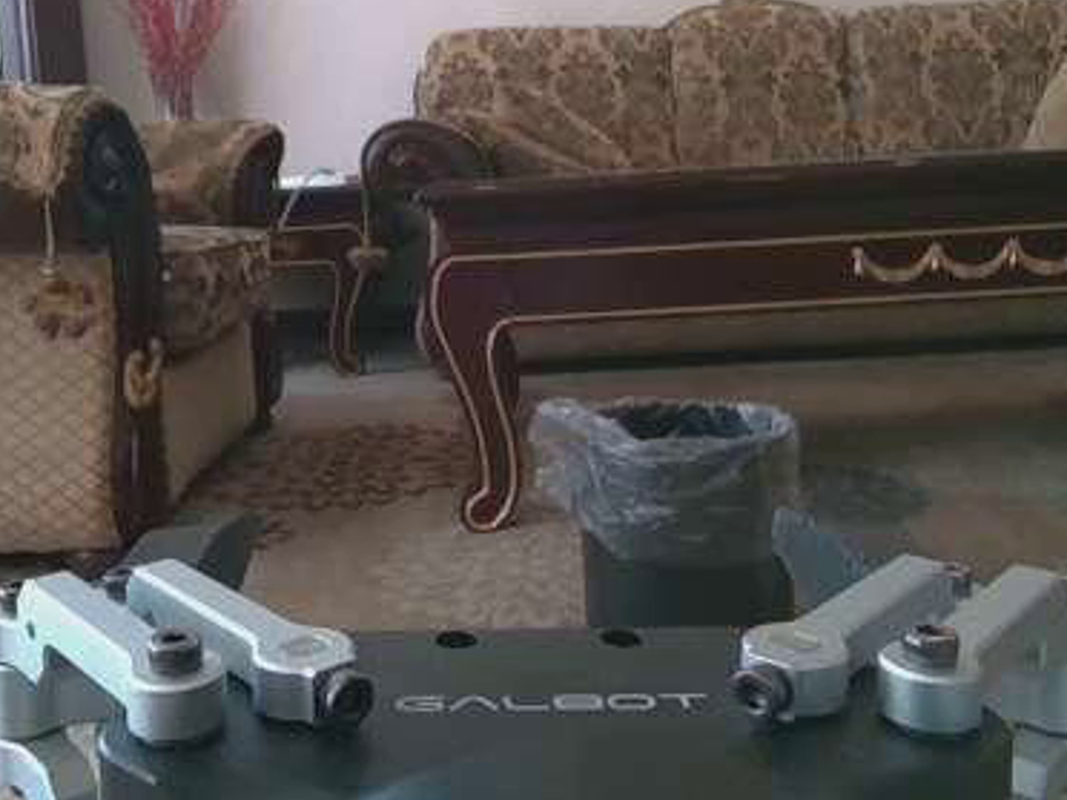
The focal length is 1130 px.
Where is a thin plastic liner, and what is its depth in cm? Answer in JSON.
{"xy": [669, 480], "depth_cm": 105.4}
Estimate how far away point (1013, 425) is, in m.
2.049
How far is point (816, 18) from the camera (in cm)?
335.9
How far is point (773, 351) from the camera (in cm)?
280.1
